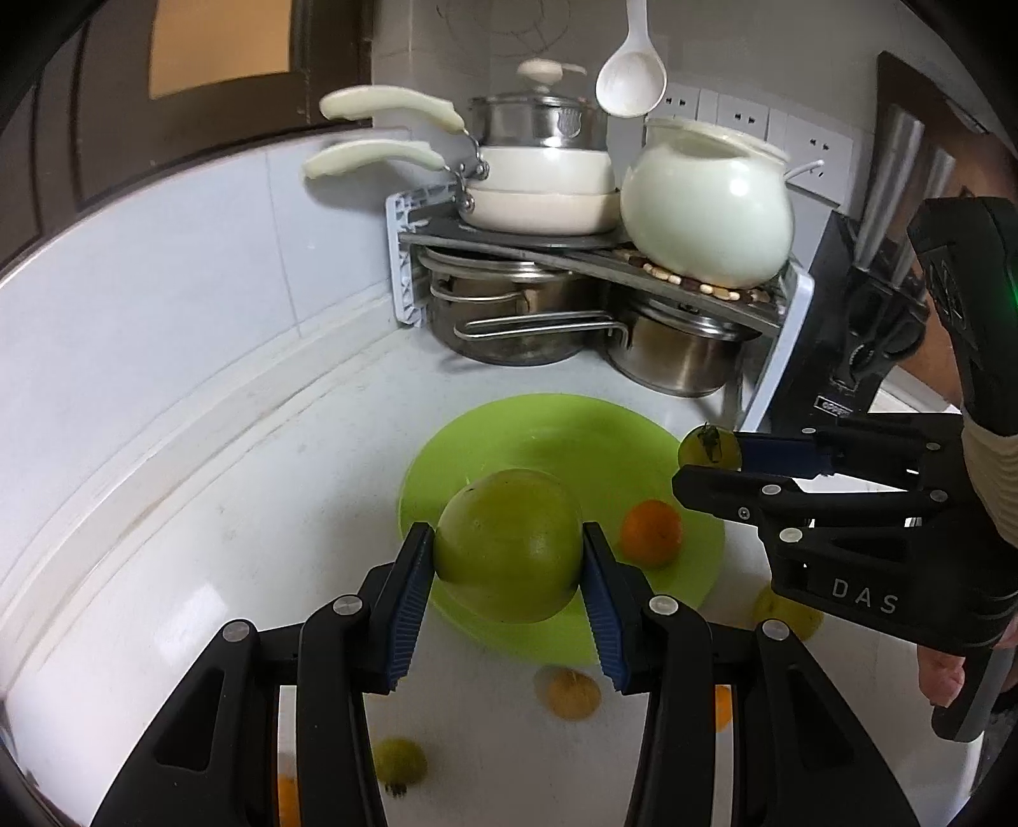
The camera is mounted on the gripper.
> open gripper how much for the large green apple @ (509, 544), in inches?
Best guess: 1.6 inches.
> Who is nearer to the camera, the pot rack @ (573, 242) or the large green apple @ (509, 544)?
The large green apple is the nearer one.
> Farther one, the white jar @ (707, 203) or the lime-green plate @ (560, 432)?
It would be the lime-green plate.
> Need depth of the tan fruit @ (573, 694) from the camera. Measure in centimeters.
Roughly 15.7 centimeters.
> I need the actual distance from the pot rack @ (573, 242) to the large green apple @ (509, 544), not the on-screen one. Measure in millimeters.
Straight line: 294 millimeters.
